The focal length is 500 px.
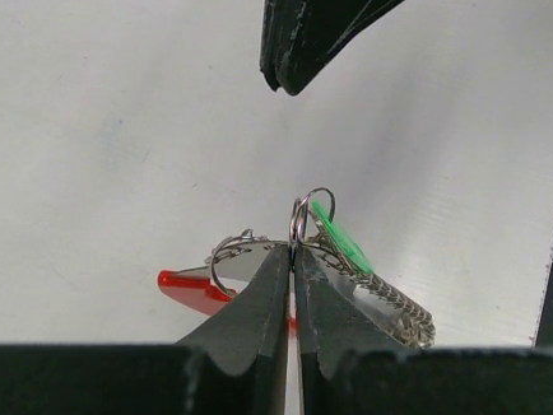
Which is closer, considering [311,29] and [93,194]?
[311,29]

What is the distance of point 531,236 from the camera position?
0.968ft

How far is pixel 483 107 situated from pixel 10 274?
32.7cm

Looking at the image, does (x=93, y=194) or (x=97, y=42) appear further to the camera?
(x=97, y=42)

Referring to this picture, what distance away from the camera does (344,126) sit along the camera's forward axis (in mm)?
339

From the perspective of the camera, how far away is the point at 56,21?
40.8 cm

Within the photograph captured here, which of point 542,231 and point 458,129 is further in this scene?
point 458,129

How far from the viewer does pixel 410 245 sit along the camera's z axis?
0.30 m

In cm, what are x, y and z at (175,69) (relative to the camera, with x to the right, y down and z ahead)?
(-7.5, -10.3, 37.5)

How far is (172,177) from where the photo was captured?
1.103 feet

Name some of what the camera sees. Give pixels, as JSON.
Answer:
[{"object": "keyring", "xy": [396, 308]}, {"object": "green key", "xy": [344, 247]}]

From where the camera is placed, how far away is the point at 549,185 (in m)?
0.31

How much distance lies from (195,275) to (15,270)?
0.19m

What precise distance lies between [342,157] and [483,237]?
0.334ft

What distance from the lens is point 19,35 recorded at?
406 millimetres

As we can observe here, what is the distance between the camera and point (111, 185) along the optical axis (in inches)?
13.34

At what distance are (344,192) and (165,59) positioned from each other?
17.5cm

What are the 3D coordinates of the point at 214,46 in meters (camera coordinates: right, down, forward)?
(-0.047, -0.122, 0.380)
